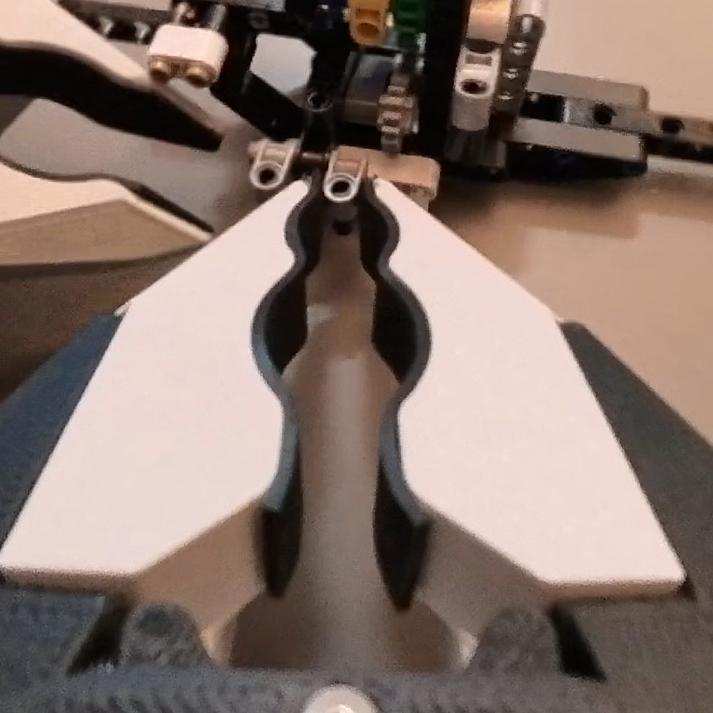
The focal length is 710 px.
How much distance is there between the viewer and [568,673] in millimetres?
66

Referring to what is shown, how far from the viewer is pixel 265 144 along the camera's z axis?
6.16 inches

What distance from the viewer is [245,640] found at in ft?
0.51

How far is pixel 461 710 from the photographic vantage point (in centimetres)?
5.6

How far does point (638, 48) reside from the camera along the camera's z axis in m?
0.19

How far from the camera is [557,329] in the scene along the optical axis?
0.308 ft

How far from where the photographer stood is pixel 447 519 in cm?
7.3

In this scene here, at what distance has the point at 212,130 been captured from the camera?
15.2 cm

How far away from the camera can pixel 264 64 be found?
7.45 inches
